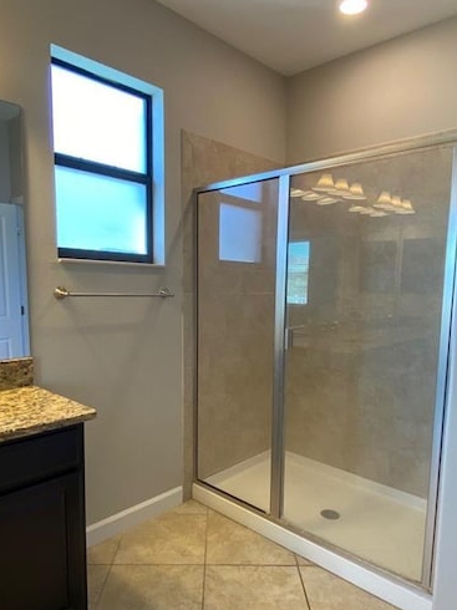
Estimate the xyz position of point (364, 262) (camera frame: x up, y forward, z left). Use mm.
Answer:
(251, 2813, -833)

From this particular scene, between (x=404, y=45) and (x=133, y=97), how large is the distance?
1.59 metres

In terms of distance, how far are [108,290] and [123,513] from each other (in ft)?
4.04

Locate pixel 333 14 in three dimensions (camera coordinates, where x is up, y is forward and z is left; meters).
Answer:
(1.54, 2.56, -0.56)

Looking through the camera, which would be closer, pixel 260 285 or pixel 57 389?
pixel 57 389

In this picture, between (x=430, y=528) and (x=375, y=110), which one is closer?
(x=430, y=528)

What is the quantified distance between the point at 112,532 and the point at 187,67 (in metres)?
2.59

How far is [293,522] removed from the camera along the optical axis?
2.38m

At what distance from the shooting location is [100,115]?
2.41m

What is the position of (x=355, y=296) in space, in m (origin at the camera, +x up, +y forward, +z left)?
(0.04, 2.84, -0.79)

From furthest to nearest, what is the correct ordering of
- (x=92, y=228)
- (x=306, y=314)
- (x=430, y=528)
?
1. (x=306, y=314)
2. (x=92, y=228)
3. (x=430, y=528)

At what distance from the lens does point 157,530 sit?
2.42 metres

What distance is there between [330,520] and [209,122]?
2.41 meters

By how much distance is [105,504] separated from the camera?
2331mm

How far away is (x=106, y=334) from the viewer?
2299mm

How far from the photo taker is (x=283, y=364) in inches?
97.6

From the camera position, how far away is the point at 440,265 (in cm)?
249

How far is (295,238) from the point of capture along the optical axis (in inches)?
106

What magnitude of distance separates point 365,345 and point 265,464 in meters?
1.06

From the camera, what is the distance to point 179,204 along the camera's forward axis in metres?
2.63

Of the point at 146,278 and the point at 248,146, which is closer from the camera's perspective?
the point at 146,278

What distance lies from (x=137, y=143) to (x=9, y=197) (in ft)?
2.82

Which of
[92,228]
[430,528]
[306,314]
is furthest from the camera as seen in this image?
[306,314]
